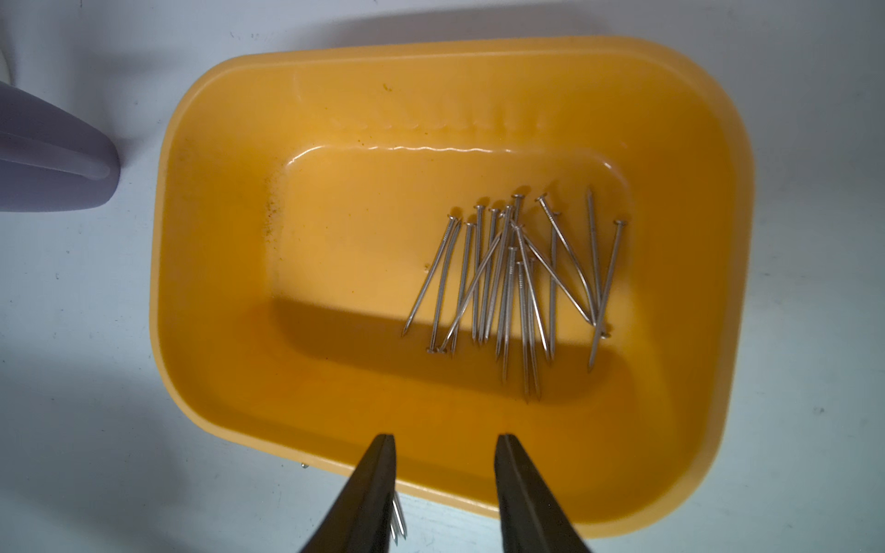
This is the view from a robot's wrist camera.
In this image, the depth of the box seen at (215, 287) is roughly 17.4 cm.
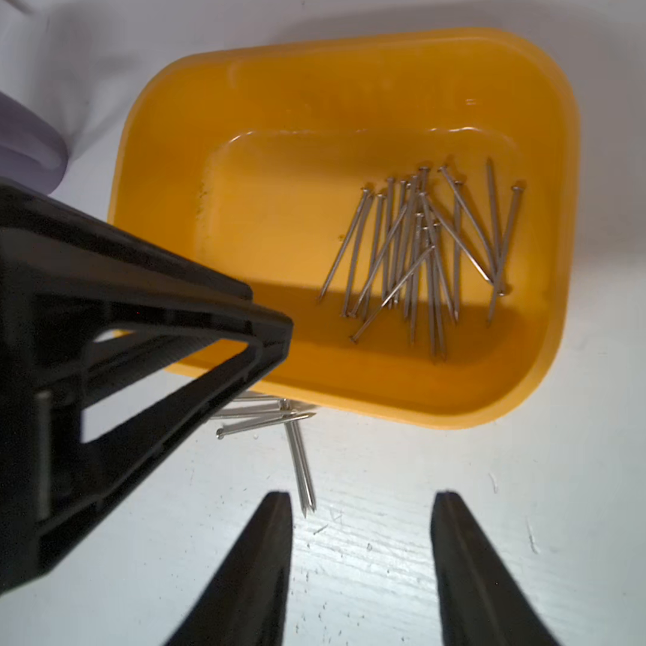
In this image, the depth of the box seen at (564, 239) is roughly 16.1 cm.
